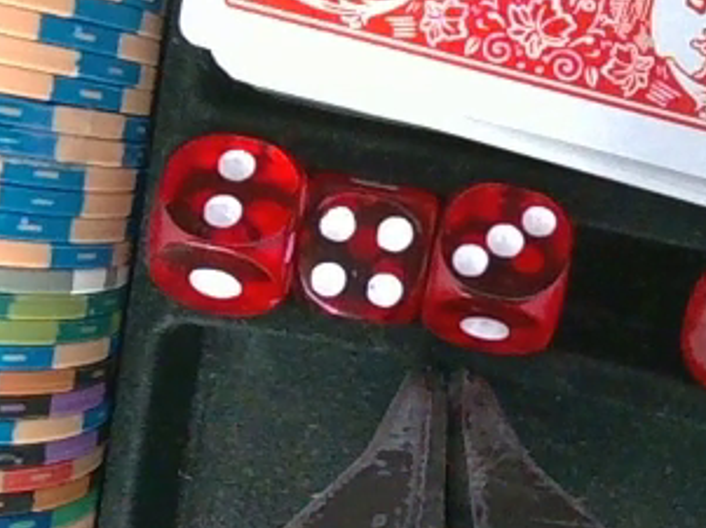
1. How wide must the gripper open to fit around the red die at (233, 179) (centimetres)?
Somewhere near 1.8 cm.
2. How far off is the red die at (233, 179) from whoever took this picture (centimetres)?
12.6 cm from the camera.
